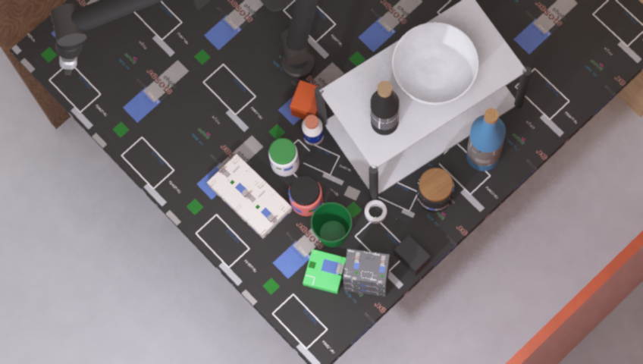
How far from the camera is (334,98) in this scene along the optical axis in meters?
3.514

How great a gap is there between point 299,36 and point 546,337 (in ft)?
3.072

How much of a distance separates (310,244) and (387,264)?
0.235 metres

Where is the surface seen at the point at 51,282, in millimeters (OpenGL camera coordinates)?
(-712, -264, -4295)

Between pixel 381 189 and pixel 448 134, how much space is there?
0.200 meters

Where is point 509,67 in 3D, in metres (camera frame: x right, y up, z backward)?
(0.405, 0.246, -3.517)

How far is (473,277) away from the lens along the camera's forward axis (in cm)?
425.6

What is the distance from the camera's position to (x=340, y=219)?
3.656 metres

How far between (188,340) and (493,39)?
1.238 meters

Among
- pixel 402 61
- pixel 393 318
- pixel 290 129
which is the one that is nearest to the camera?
pixel 402 61

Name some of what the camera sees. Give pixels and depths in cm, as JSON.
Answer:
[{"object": "cup", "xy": [331, 224], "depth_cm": 367.9}]

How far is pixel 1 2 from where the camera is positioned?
3.613 m

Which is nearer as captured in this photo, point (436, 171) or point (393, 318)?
point (436, 171)

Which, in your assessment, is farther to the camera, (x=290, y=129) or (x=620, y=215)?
(x=620, y=215)

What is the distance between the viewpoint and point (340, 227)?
12.061 ft

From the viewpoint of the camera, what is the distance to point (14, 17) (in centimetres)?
371.3

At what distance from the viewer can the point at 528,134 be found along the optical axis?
3.721 metres

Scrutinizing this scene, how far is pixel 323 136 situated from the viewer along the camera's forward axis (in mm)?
3733
